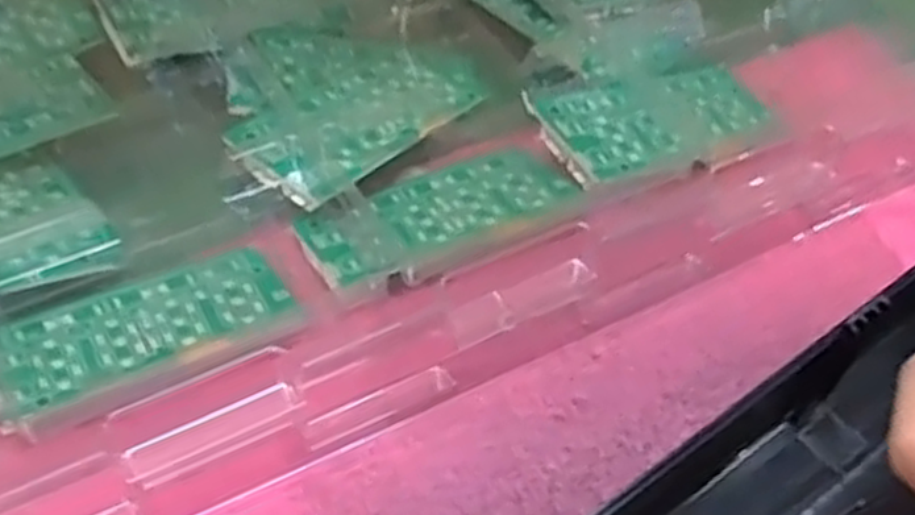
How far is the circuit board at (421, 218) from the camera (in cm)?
34.6
